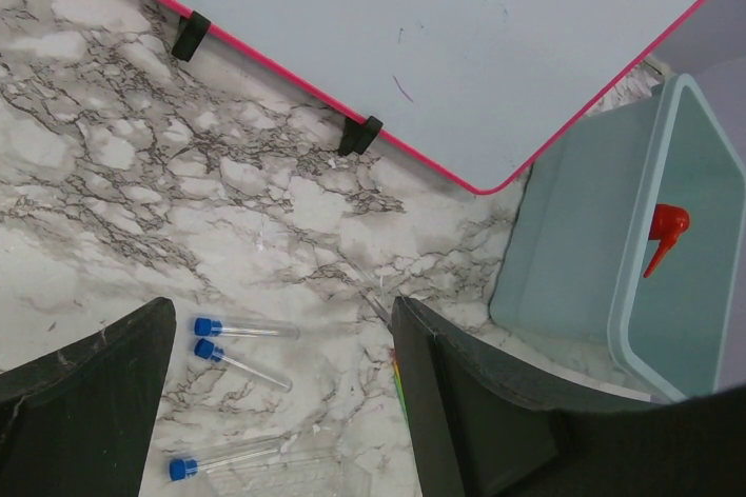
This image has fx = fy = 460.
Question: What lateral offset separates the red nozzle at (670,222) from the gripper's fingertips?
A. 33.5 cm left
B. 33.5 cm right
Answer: B

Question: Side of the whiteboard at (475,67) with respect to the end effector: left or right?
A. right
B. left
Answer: A

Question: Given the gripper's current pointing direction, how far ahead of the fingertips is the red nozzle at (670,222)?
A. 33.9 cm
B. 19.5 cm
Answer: B

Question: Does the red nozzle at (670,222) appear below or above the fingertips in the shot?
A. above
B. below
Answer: A

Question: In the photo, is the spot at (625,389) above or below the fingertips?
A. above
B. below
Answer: B

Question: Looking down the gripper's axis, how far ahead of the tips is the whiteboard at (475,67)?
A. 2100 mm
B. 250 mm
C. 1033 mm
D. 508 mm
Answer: B

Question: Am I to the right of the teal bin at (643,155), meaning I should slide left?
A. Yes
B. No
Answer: B

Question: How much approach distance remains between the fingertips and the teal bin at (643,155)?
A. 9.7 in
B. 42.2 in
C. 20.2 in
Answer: A

